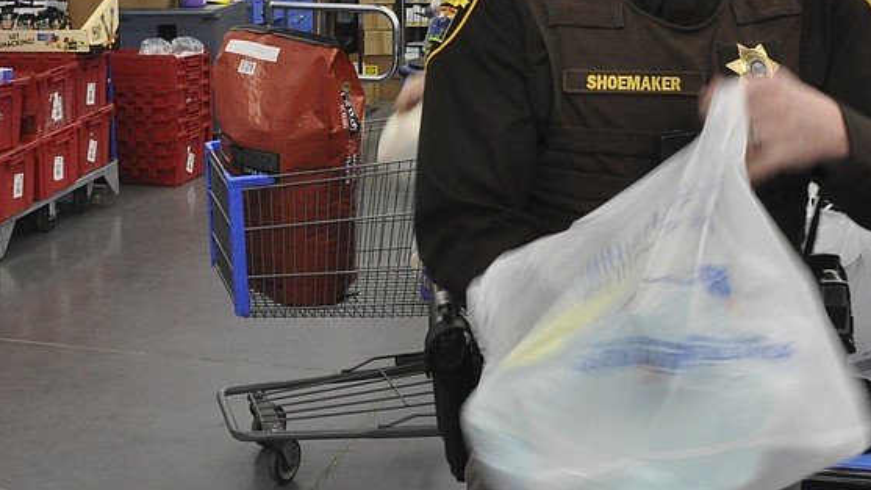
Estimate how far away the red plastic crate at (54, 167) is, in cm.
625.0
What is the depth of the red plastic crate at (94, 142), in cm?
672.3
